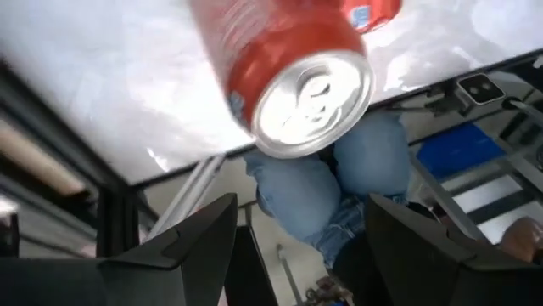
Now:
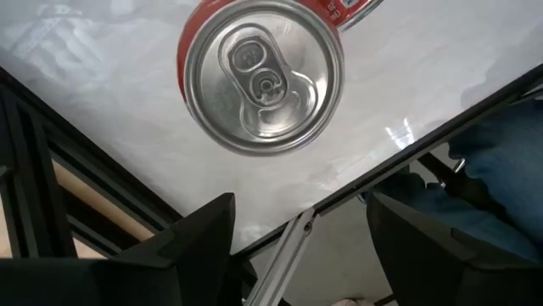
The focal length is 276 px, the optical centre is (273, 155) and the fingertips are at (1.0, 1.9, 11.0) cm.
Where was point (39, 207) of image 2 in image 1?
out of view
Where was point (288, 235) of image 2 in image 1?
[199, 175]
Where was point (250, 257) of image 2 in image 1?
[146, 188]
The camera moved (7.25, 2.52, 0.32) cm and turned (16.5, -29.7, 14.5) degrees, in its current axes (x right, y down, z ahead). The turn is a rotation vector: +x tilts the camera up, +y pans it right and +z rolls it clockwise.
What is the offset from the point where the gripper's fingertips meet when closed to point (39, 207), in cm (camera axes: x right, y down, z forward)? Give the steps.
Same point in image 1: out of view, so can't triangulate
Depth by eye ≈ 16.0 cm
Right of the camera ≈ -13.8 cm
Down from the camera ≈ 3.1 cm
From the fingertips = (right, down, depth) − fingertips = (-13.8, 3.1, 16.0) − (1.0, 1.9, 11.0) = (-14.8, 1.2, 5.0) cm
Between the fingers? no
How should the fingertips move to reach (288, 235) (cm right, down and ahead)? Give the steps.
Same point in image 1: (199, 175)
Lens distortion: small
Without the rotation = (199, 175) rotated by (-16.5, 29.7, -14.5) degrees = (364, 261)
Disparity in x = 364 − 288 = 76 px
Pixels from centre = 364 − 273 = 91 px
Depth = (focal length × move right − pixels from centre × move ahead) ÷ disparity = (276 × 7.25 − 91 × 0.32) ÷ 76 = (2001 − 29.12) ÷ 76 = 1971.88 ÷ 76 = 25.9 cm
Right of the camera = (x − centre x) × depth ÷ focal length = (288 − 273) × 25.9 ÷ 276 = 1.4 cm
Down from the camera = (y − centre y) × depth ÷ focal length = (235 − 155) × 25.9 ÷ 276 = 7.5 cm
From the fingertips = (right, down, depth) − fingertips = (1.4, 7.5, 25.9) − (1.0, 1.9, 11.0) = (0.4, 5.6, 14.9) cm
Between the fingers? no
